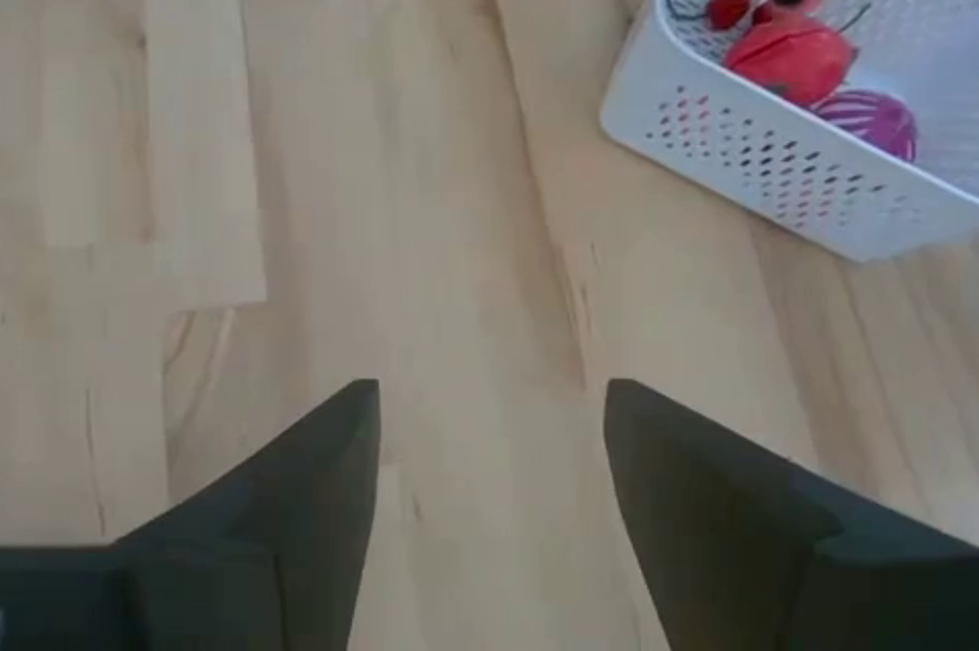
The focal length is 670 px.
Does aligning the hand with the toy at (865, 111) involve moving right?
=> yes
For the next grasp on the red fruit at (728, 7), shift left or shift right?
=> From what I can see, right.
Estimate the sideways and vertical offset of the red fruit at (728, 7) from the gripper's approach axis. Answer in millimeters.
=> Move 155mm to the right and 74mm up.
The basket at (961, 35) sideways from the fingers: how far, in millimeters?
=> 271mm to the right, roughly.
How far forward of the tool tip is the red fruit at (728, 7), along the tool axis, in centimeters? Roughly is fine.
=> The red fruit at (728, 7) is 31cm ahead.
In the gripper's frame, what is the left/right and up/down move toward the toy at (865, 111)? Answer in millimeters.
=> The gripper should go 204mm to the right and 22mm up.
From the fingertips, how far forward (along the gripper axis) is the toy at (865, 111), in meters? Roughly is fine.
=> Around 0.25m forward.
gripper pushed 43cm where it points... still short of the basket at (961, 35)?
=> no
